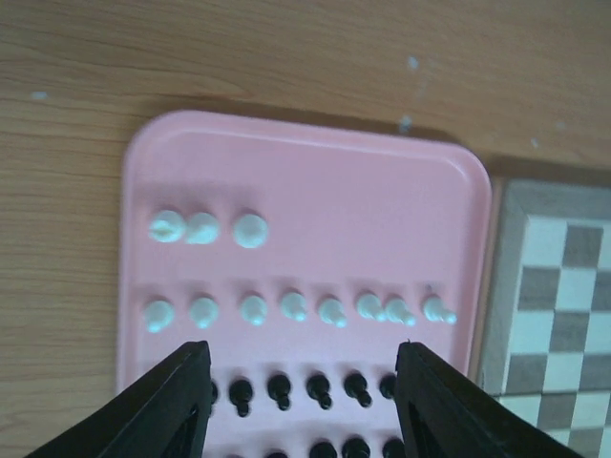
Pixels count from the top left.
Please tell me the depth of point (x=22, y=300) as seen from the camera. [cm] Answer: 20.0cm
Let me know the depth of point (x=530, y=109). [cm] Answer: 25.6cm
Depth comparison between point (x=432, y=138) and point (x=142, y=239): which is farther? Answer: Point (x=432, y=138)
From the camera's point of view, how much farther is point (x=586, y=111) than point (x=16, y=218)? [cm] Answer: 7.1cm
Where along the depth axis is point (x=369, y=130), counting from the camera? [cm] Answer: 23.2cm
